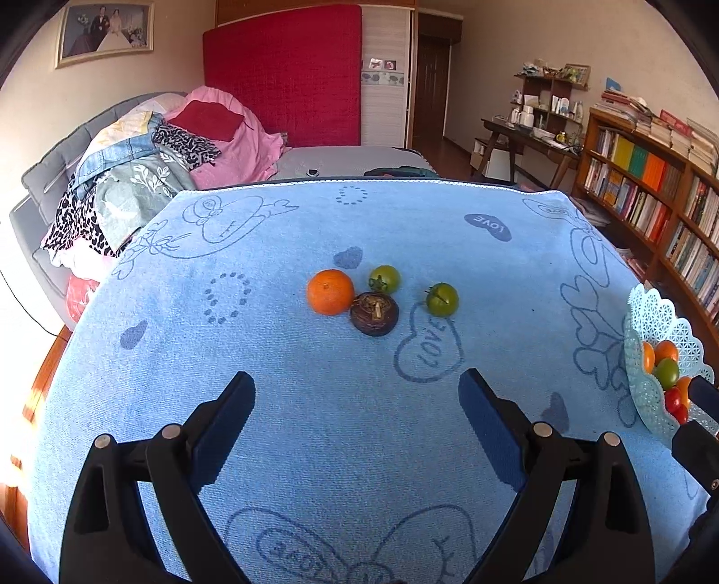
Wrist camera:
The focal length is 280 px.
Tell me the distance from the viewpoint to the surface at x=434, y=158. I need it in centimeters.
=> 326.7 cm.
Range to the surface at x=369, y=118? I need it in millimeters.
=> I'd estimate 2759 mm.
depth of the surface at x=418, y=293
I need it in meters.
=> Around 0.261 m.
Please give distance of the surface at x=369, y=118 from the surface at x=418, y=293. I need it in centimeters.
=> Approximately 325.8 cm.
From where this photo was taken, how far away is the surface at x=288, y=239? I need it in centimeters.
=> Around 31.2 cm.
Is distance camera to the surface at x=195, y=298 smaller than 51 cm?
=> Yes.
